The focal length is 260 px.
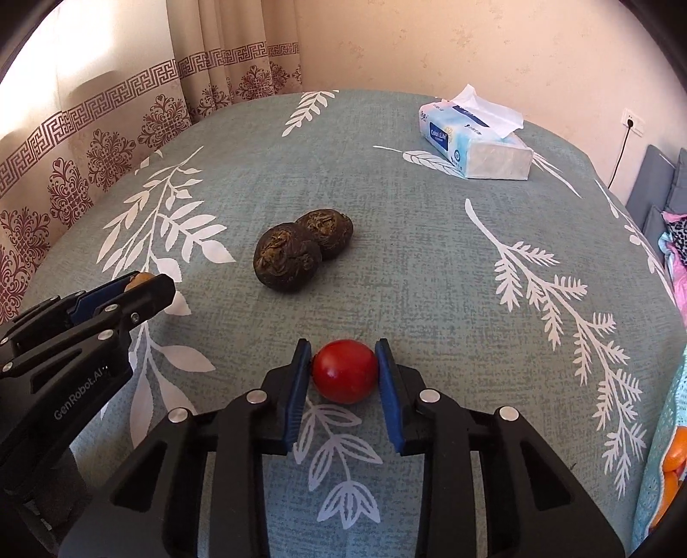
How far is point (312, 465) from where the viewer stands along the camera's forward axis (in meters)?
0.10

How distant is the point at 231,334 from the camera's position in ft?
0.47

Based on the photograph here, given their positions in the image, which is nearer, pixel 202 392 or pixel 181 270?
pixel 202 392

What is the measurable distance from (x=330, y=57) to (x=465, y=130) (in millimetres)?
918

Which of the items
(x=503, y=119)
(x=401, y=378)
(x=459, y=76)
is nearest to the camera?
(x=401, y=378)

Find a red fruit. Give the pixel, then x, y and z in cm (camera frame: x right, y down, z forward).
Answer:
[345,371], at (0.2, 3.6, 10.2)

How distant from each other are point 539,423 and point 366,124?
37.1 centimetres

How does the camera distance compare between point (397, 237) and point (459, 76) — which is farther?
point (459, 76)

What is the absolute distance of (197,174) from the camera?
0.27 m

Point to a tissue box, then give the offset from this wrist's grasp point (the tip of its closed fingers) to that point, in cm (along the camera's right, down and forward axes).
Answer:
(475,143), offset (12.4, -16.5, 6.9)

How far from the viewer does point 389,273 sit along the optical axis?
6.44 inches

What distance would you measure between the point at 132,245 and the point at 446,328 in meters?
0.28

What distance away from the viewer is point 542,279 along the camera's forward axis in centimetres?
15.1

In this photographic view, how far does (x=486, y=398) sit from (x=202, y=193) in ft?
0.96

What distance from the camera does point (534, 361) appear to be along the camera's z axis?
0.384 feet

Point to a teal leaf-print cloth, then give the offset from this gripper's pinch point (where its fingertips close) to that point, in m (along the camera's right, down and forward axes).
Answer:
(386, 266), offset (0.028, -0.046, 0.038)

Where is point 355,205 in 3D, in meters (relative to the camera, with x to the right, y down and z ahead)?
(0.012, -0.061, 0.206)

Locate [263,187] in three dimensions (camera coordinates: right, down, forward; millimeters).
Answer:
(-73, -89, 231)

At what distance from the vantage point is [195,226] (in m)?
0.21

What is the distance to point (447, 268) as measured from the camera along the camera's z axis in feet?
0.53
